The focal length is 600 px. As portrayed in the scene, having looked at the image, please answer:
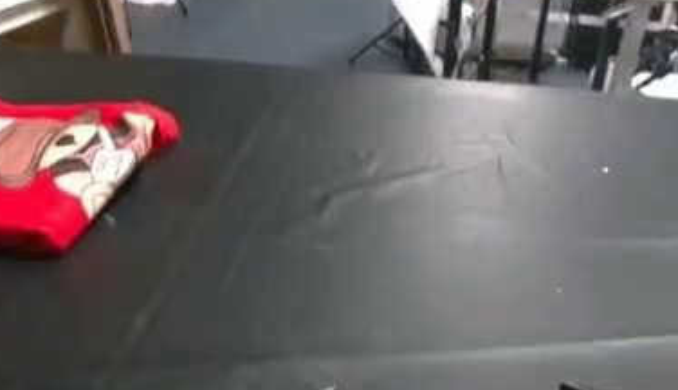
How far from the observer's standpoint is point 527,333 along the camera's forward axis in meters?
0.360

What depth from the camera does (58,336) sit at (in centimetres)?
36.3

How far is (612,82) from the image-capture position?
176.4cm

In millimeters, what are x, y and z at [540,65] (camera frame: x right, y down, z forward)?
(1205, -772, 3514)

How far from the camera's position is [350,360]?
13.50 inches

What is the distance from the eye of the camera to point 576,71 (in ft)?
11.874

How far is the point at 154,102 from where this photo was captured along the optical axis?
2.276 feet

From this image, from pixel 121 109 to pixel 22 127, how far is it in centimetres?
7.7

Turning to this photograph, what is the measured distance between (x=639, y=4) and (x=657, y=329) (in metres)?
1.398

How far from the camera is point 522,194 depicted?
0.522 meters

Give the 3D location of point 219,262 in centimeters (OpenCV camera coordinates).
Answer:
(-8.3, 4.8, 42.9)

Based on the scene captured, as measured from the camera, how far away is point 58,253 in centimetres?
43.7

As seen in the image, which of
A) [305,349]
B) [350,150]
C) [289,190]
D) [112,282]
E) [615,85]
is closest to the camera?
[305,349]

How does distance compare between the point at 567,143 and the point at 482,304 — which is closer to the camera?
the point at 482,304

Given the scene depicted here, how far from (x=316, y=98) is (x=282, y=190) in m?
0.222

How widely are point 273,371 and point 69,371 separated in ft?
0.361

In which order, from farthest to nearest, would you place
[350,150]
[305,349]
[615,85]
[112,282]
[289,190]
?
[615,85] > [350,150] > [289,190] > [112,282] > [305,349]

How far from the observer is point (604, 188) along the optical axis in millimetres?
530

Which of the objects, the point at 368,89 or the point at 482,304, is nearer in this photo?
the point at 482,304

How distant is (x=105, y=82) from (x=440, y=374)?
575 mm

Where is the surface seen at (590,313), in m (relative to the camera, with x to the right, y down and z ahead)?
(0.169, 0.079, 0.376)

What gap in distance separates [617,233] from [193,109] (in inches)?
17.97

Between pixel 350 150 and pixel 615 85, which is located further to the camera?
pixel 615 85
